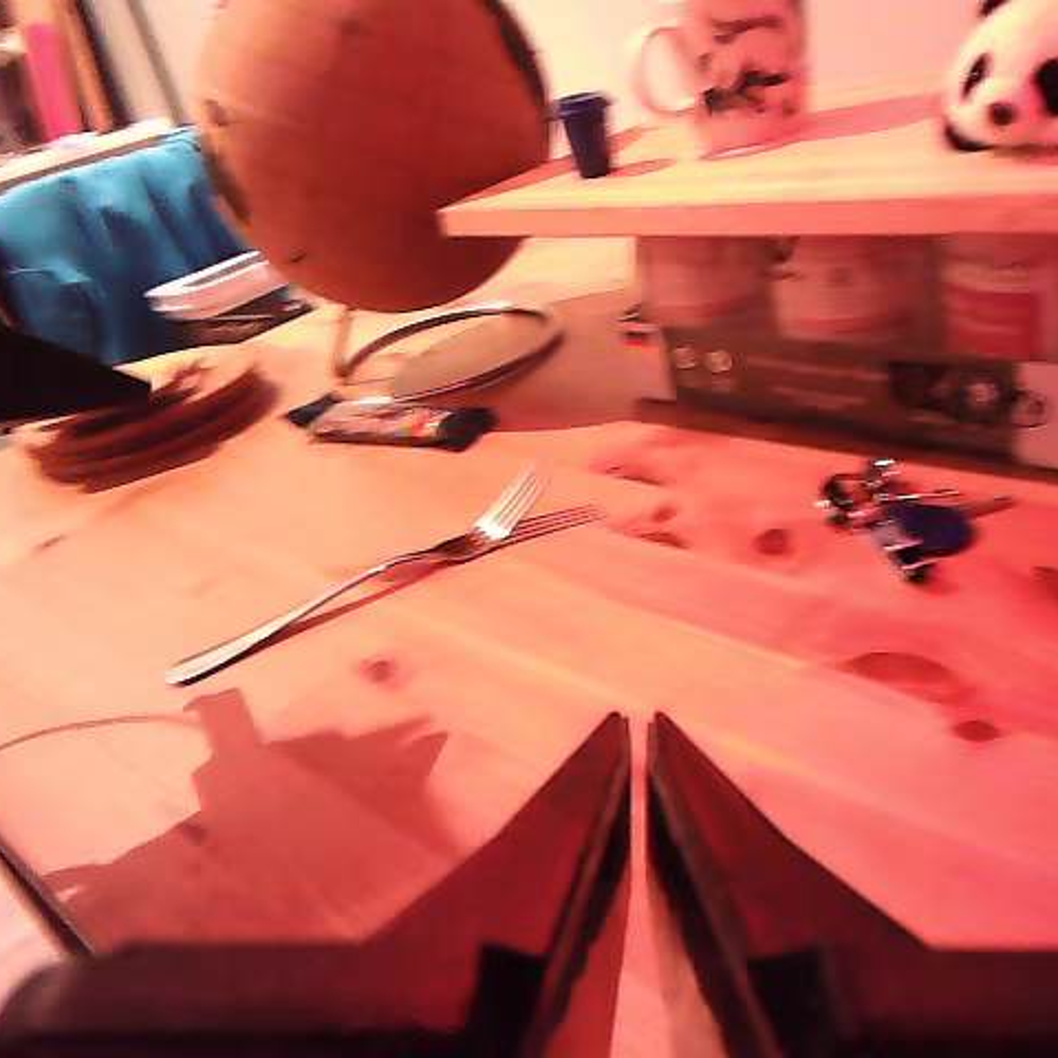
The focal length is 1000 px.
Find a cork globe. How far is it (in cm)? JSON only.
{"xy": [349, 115], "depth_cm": 63.6}
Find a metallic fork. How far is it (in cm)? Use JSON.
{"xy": [497, 523], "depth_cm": 55.8}
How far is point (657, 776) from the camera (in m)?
0.111
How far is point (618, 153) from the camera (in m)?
0.665
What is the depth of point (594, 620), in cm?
45.5
